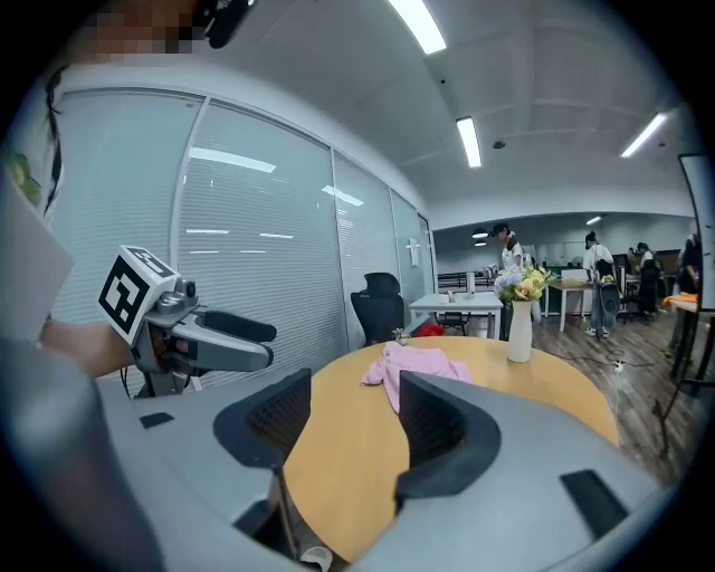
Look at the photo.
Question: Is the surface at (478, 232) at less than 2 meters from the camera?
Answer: No.

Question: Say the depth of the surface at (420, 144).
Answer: Roughly 2.43 meters.

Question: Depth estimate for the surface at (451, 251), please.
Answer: Roughly 4.22 meters.

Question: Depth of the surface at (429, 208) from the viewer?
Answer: Roughly 3.69 meters.

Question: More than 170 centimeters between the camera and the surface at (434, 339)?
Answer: No.

